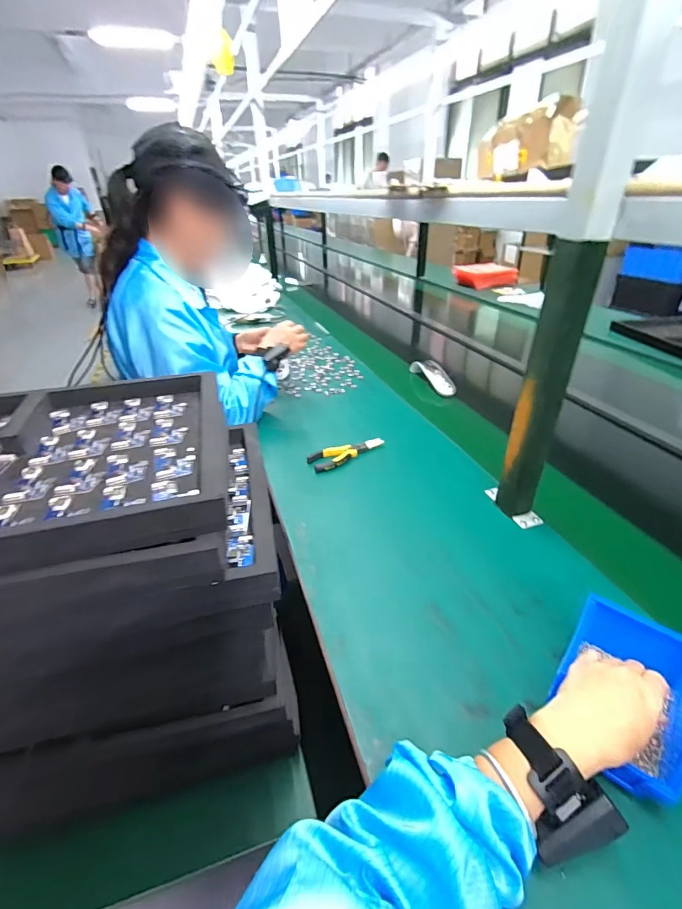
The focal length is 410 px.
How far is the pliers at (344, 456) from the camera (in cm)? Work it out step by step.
Edge pixels: (314, 470), (381, 439)
Actual span across the line of sight ≈ 14.9 cm
Span in pixels = √((381 − 314)² + (470 − 439)²) = 74 px
Distance from the camera = focal length × actual span ÷ span in pixels = 410 × 14.9 ÷ 74 = 82.6 cm
